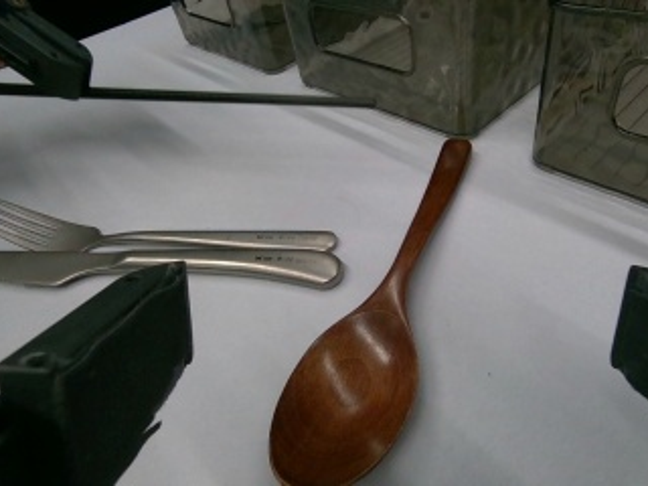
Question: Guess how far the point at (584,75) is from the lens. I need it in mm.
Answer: 169 mm, roughly.

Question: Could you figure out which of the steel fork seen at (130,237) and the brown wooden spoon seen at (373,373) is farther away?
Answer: The steel fork is further away.

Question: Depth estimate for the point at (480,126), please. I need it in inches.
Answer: Roughly 9.3 in.

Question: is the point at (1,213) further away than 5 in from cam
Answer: yes

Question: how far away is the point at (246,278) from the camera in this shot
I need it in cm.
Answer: Roughly 20.0 cm from the viewpoint.

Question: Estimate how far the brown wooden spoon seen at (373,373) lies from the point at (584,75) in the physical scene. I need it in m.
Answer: approx 0.143 m

